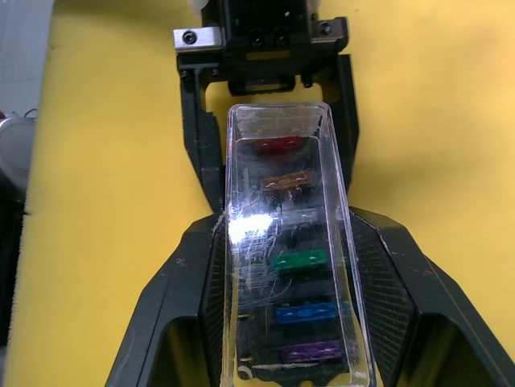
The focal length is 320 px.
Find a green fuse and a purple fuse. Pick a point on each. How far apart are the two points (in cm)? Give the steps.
Green fuse: pixel (317, 257), depth ≈ 9.2 cm
Purple fuse: pixel (324, 350), depth ≈ 8.1 cm
Difference in the image plane ≈ 2.2 cm
Depth difference = 9.2 − 8.1 = 1.1 cm
Distance = √(difference in the image plane² + depth difference²) = √(2.2² + 1.1²) = 2.5 cm
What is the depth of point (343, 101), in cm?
13.6
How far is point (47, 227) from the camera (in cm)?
13.7
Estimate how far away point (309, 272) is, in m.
0.090
